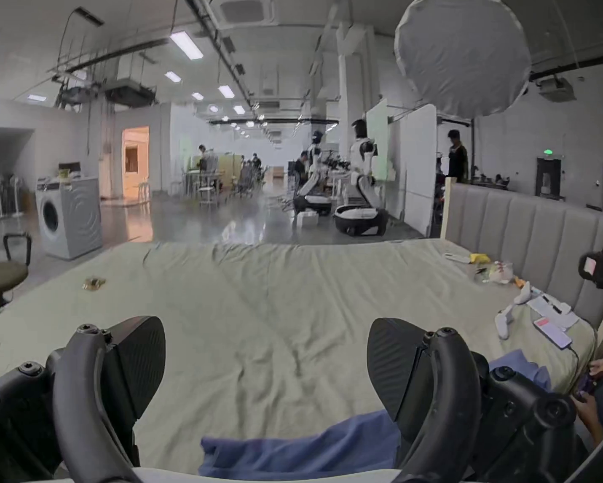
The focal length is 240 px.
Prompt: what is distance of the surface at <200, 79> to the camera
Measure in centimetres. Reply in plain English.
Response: The z-distance from the camera to the surface at <200, 79> is 608.5 cm.

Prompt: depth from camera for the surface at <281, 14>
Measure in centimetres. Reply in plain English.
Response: The range from the camera to the surface at <281, 14> is 434.9 cm.

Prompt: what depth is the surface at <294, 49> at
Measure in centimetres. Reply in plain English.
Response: The camera is separated from the surface at <294, 49> by 606.4 cm.

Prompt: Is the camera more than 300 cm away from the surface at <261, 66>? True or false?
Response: True.

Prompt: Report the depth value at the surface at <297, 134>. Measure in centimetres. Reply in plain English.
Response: From the viewpoint of this photo, the surface at <297, 134> is 704.7 cm away.

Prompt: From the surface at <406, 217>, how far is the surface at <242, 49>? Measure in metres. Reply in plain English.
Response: The distance of the surface at <406, 217> from the surface at <242, 49> is about 7.162 m.

